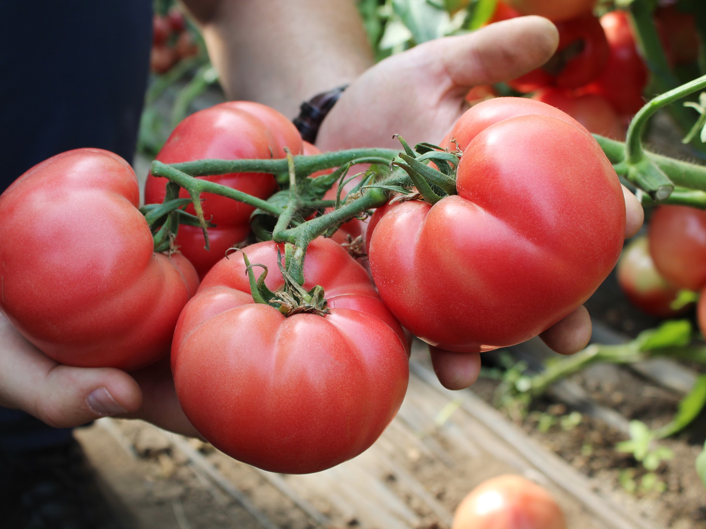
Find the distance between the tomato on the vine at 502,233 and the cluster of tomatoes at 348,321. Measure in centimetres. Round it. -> Just about 6 centimetres.
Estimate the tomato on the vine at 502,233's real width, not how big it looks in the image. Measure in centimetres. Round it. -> About 9 centimetres, judging by the image.
